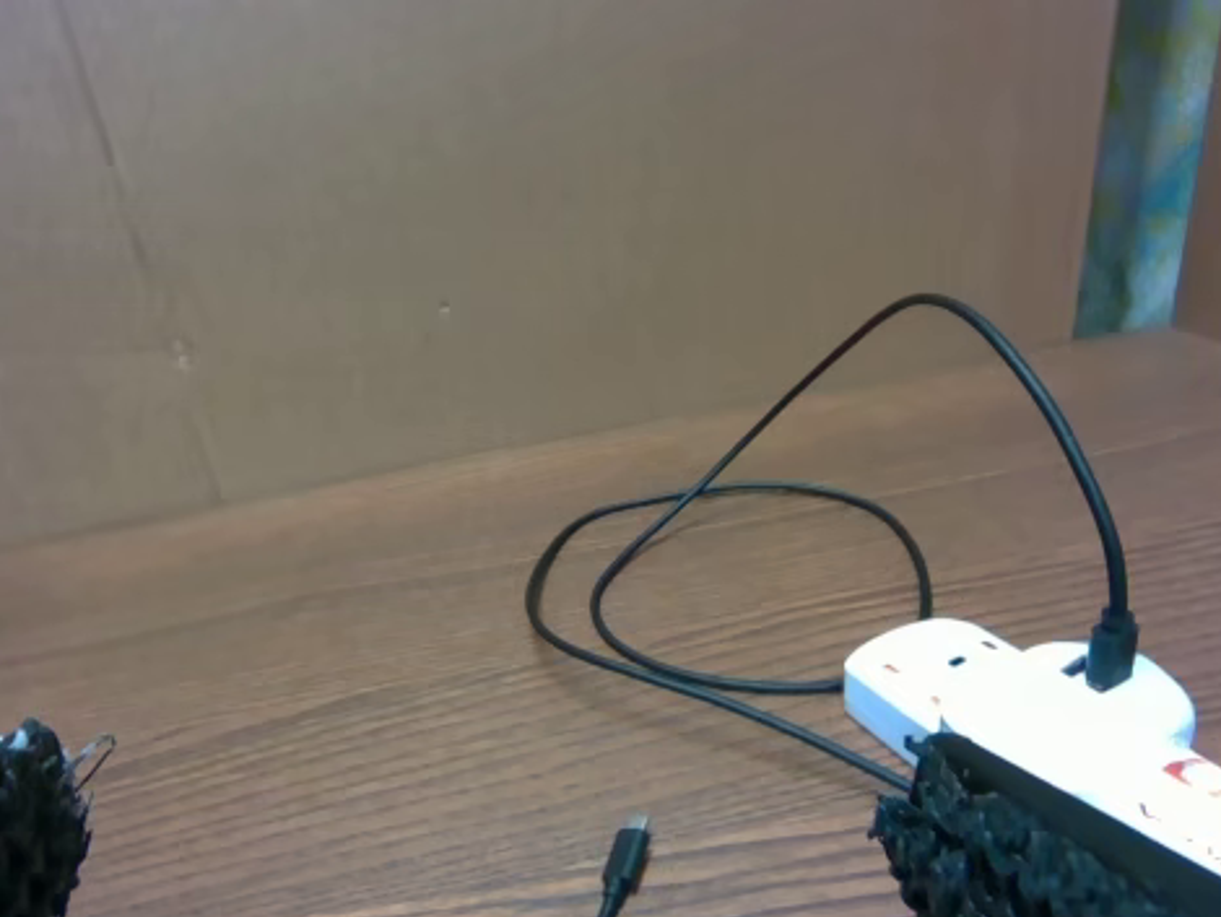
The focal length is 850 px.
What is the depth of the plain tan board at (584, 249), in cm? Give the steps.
Physical span ≈ 66.7 cm
Endpoints: (154, 249), (1079, 249)
Span in pixels = 1079 - 154 = 925 px
Depth = focal length · physical span / span in pixels = 850 · 66.7 / 925 = 61.3 cm
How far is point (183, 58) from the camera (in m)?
0.526
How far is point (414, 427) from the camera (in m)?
0.633
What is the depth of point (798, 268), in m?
0.609
